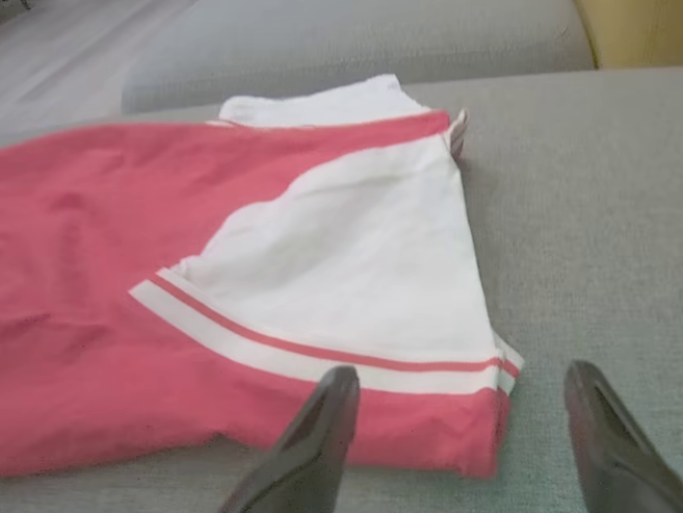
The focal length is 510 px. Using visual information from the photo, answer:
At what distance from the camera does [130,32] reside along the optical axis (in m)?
2.279

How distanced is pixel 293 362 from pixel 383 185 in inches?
3.64

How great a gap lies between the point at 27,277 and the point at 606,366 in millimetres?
272

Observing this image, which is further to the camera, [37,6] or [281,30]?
[37,6]

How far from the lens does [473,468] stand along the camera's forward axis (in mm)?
144

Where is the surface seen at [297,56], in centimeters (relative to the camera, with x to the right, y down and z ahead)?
(-4.3, -21.4, 61.9)

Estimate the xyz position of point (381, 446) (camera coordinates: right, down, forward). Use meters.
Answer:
(0.012, 0.060, 0.158)

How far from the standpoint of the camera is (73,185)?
34.1cm

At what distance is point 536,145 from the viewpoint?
0.291 meters

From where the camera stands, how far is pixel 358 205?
23.5cm

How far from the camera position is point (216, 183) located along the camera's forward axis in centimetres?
32.0

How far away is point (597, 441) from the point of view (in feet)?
0.251

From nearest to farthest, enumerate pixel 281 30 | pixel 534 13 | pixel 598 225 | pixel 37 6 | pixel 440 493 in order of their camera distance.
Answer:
pixel 440 493 < pixel 598 225 < pixel 534 13 < pixel 281 30 < pixel 37 6

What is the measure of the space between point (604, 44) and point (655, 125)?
330 millimetres

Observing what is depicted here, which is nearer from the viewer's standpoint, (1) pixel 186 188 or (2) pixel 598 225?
(2) pixel 598 225

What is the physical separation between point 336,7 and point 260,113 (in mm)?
315

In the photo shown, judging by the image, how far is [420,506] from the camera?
154 mm

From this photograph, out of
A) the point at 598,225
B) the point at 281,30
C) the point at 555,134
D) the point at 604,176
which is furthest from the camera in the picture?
the point at 281,30

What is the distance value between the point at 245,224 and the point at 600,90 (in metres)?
0.255

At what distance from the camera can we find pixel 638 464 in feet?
0.226

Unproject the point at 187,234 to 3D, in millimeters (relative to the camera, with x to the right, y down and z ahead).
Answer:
(-75, -9, 284)

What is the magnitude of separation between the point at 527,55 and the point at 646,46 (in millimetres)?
121

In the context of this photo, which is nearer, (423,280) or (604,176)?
(423,280)
